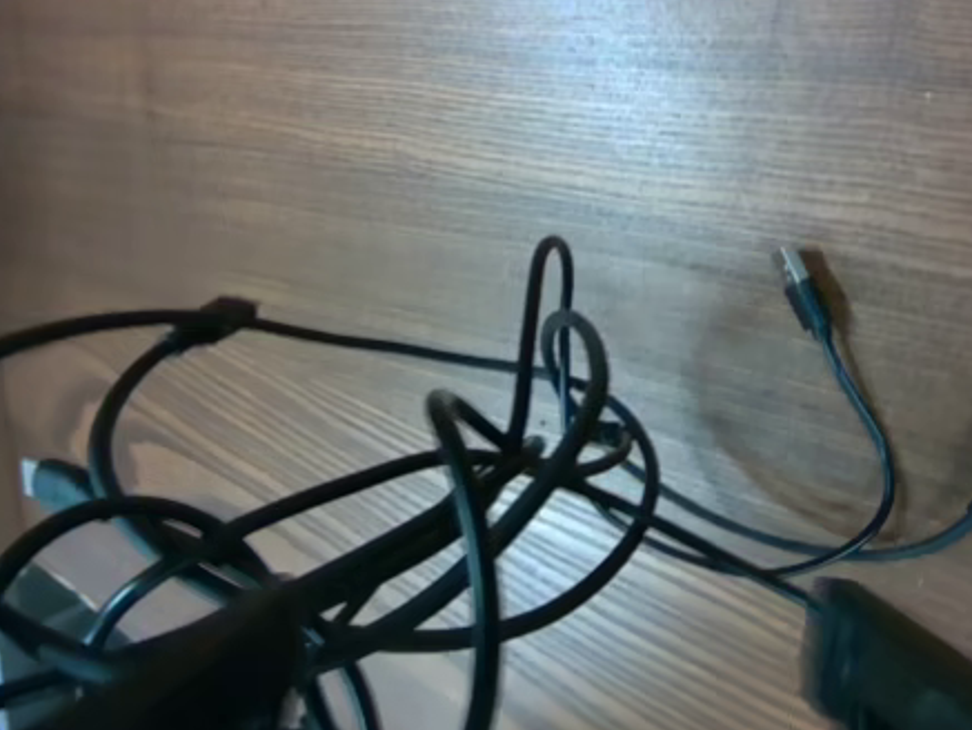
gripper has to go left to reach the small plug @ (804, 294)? No.
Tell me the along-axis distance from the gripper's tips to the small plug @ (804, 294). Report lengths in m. Roughly 0.152 meters.
